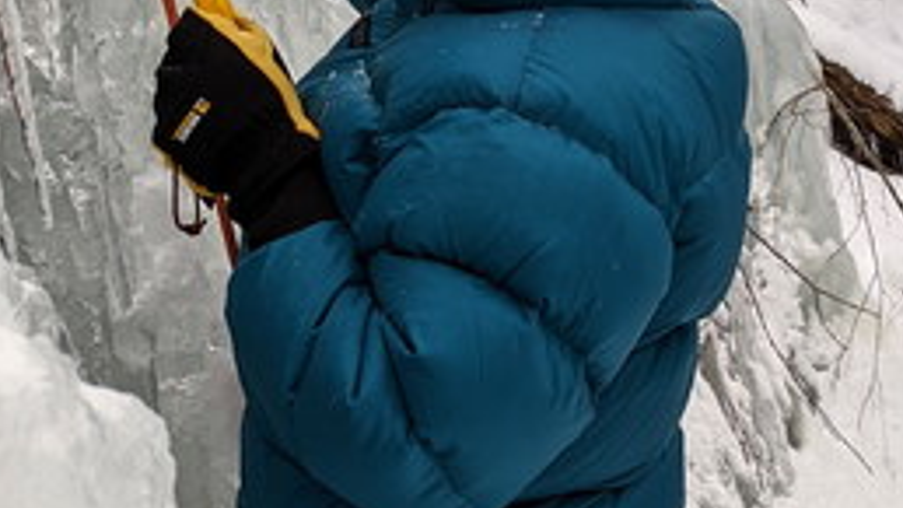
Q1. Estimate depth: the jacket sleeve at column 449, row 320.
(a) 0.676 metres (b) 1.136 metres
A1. b

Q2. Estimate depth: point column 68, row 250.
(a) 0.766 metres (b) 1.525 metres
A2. b

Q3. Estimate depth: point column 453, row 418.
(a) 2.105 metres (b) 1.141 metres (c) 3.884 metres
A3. b

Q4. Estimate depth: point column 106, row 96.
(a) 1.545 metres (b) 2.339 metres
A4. a

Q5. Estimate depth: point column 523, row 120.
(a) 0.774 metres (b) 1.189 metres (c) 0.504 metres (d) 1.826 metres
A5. b

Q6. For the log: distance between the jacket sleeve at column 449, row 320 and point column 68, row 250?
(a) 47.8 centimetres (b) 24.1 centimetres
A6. a

